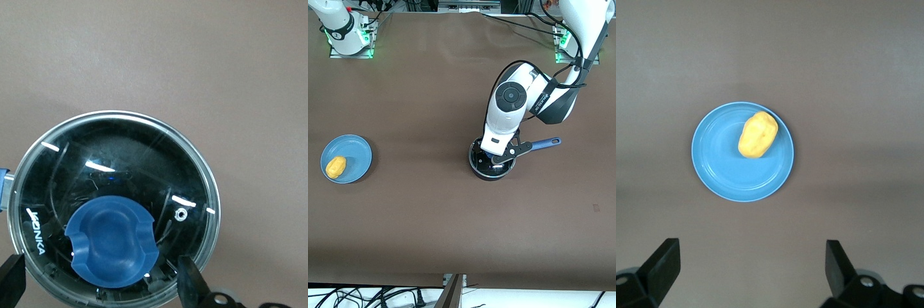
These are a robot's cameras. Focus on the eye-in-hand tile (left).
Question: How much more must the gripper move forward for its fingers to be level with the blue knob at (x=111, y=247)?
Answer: 0.008 m

